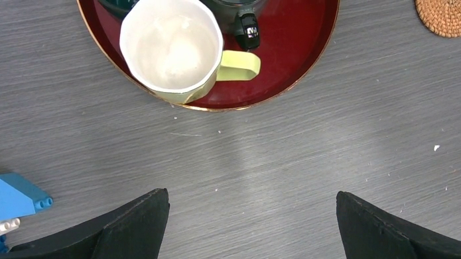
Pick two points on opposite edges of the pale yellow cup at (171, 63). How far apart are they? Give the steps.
Real size ≈ 8.0 cm
Edges: (148, 88), (215, 20)
Size in the image = √((215 − 148)² + (88 − 20)²) = 95 px
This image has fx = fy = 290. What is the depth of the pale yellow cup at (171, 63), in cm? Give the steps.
Distance from the camera = focal length × real size / size in the image = 290 × 8.0 / 95 = 24.4 cm
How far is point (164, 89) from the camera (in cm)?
23.4
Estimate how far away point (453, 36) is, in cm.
39.7
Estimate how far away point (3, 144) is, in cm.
32.2
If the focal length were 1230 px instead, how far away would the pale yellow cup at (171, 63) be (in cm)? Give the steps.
Distance from the camera = focal length × real size / size in the image = 1230 × 8.0 / 95 = 103.6 cm
